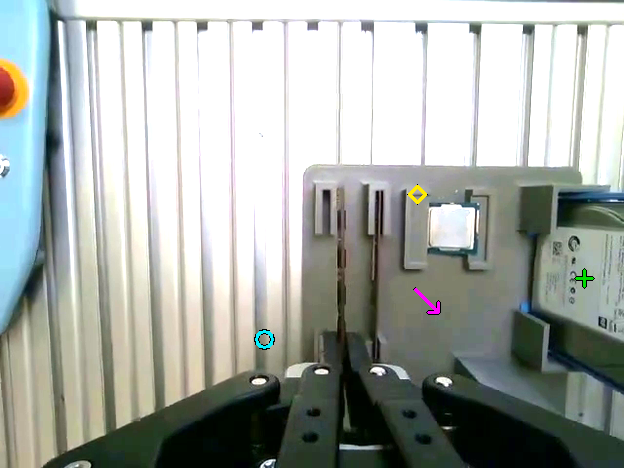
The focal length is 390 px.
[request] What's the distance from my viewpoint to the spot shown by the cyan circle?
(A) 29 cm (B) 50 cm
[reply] (A)
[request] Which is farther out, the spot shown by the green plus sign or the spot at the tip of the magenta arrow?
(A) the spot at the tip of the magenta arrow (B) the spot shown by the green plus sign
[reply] (A)
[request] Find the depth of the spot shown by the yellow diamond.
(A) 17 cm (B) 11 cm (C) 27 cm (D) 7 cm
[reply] (C)
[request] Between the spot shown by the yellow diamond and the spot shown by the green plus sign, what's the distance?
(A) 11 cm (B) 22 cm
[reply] (A)
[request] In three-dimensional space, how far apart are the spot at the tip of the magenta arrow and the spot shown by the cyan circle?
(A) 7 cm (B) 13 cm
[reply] (B)
